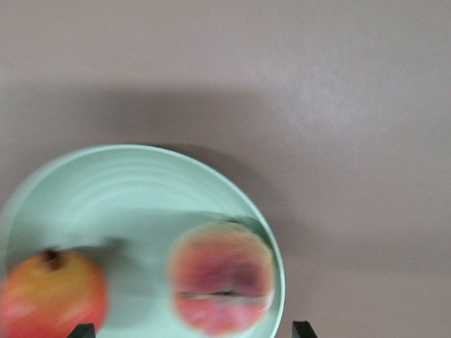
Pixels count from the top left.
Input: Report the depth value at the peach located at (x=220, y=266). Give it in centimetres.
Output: Estimated at 22.4 cm.
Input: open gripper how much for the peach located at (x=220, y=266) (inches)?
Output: Close to 2.8 in.
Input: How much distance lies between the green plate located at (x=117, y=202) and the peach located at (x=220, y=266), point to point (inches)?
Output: Roughly 4.2 in in a straight line.
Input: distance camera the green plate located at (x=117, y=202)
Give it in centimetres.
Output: About 27.2 cm from the camera.
